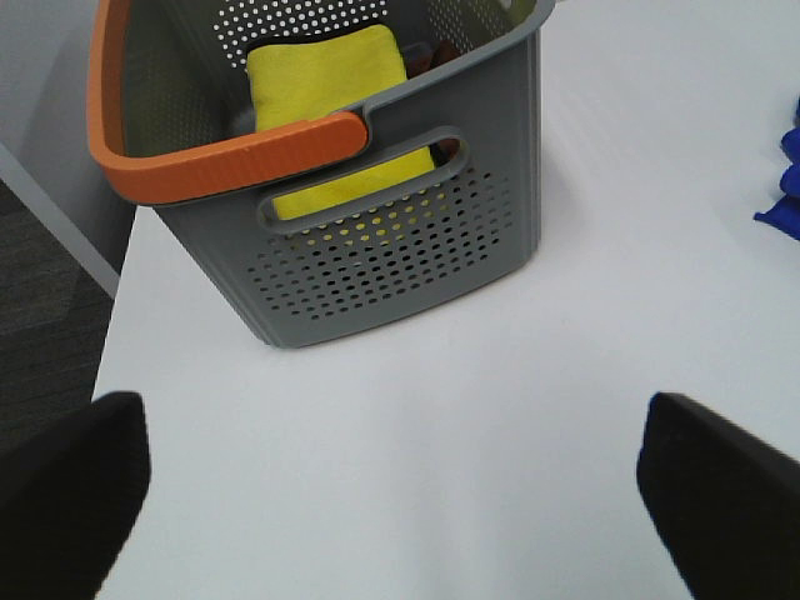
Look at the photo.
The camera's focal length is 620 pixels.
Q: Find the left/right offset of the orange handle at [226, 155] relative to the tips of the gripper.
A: 7.6 centimetres to the left.
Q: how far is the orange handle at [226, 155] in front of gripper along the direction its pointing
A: Roughly 18.6 centimetres.
